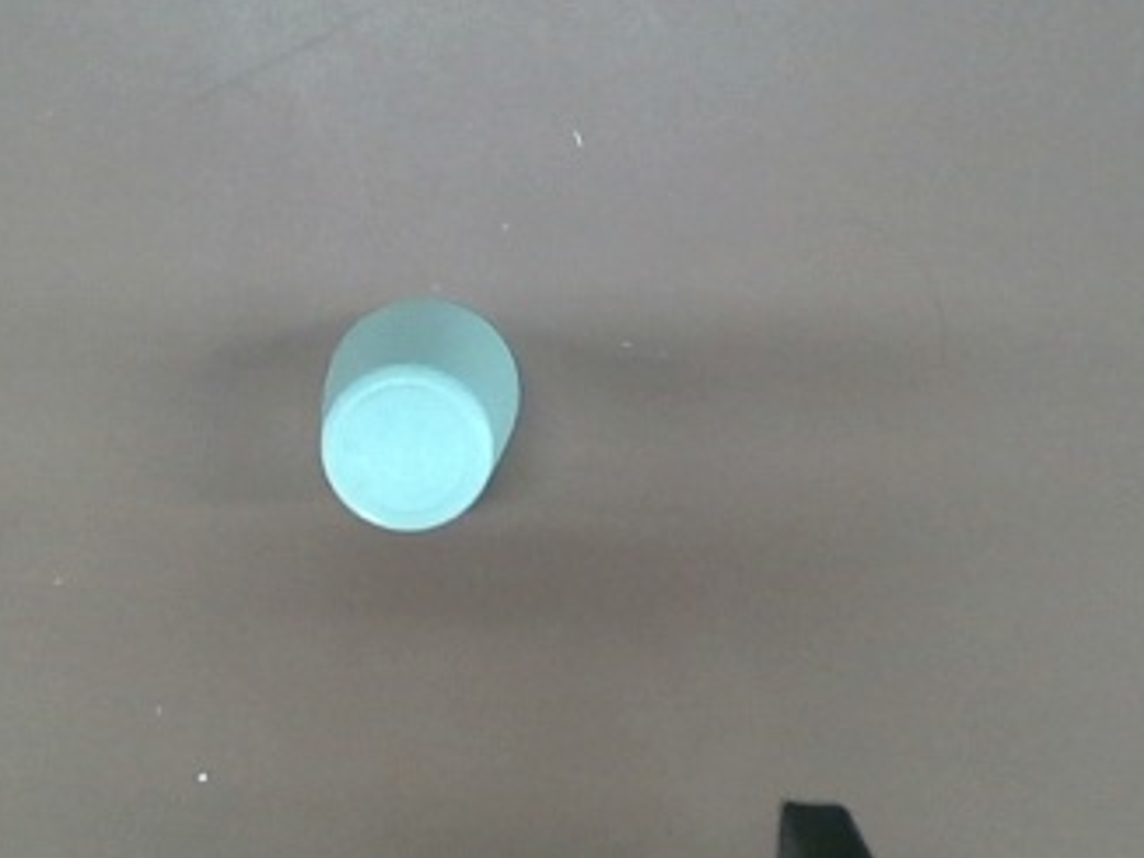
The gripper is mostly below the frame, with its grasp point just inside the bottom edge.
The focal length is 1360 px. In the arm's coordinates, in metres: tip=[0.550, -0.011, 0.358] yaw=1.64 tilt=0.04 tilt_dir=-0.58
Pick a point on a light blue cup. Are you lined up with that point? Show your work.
Light blue cup: at (421, 386)
Spot straight below the gripper: (459, 401)
Gap right in the picture ≈ -0.013 m
Gap up in the picture ≈ 0.005 m
Picture right, in the arm's axes = (cos(yaw), sin(yaw)) = (cos(1.64), sin(1.64)) = (-0.069, 0.998)
Picture up, in the arm's axes = (-sin(yaw), cos(yaw)) = (-0.998, -0.069)
Move = gap right × picture right + gap up × picture up = -0.013 × (-0.069, 0.998) + 0.005 × (-0.998, -0.069) = (-0.004, -0.013) m
Goal = tip + move = (0.550, -0.011) + (-0.004, -0.013) = (0.546, -0.024) m
Distance to move = √((-0.004)² + (-0.013)²) = 0.014 m
Lined up (within 0.02 m)? 0.014 < 0.02, so yes
